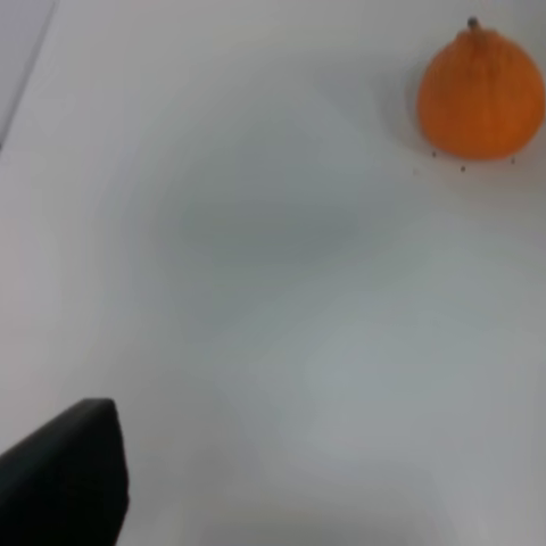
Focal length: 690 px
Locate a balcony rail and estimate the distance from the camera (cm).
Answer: I don't see a balcony rail.
Find the orange. Give the pixel, then the depth in cm.
Answer: (482, 93), 41 cm
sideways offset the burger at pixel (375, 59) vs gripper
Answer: I can't tell, because I don't see any burger.
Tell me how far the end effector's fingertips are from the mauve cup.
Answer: I can't answer that: there isn't a mauve cup in the photo.
